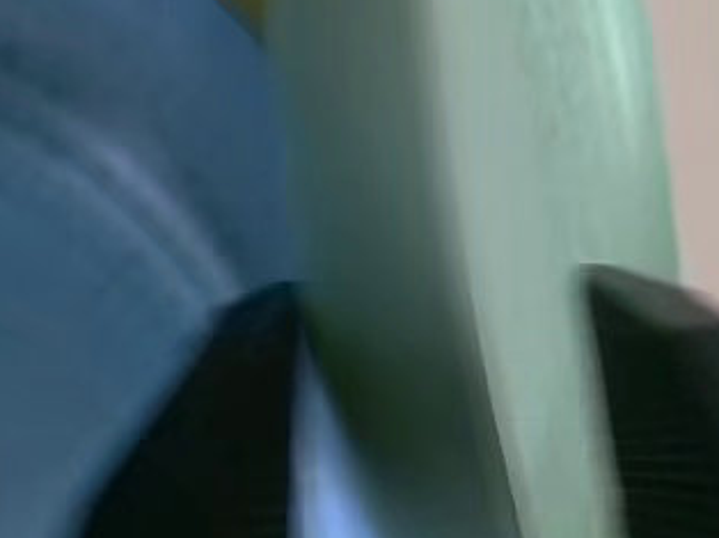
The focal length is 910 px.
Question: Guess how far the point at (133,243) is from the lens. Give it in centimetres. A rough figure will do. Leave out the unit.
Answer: 13

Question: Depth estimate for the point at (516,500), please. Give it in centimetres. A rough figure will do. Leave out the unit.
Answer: 8

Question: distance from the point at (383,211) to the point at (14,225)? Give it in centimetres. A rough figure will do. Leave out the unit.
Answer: 6

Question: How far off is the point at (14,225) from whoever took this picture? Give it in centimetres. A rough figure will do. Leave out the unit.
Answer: 11

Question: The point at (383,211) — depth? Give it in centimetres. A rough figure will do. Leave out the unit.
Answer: 7

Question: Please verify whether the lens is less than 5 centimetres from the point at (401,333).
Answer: No

